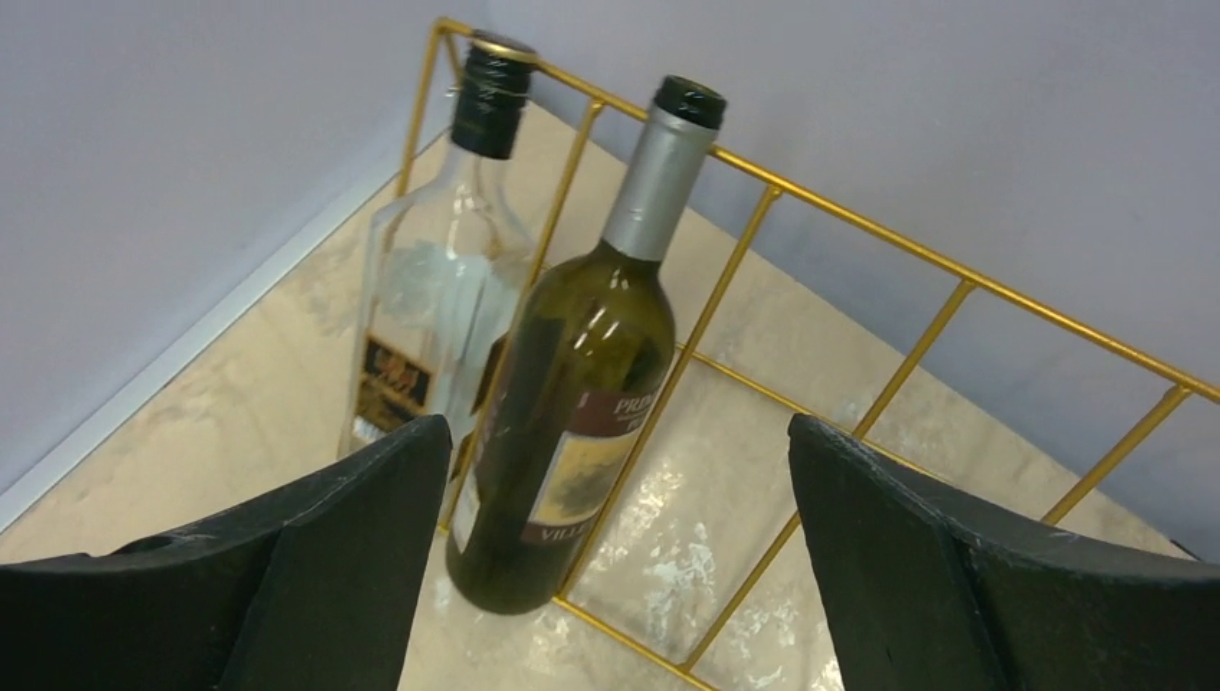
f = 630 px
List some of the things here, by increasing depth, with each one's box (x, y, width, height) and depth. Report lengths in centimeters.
1. green wine bottle: [446, 76, 281, 539], 26.5 cm
2. clear glass bottle: [340, 32, 198, 423], 27.8 cm

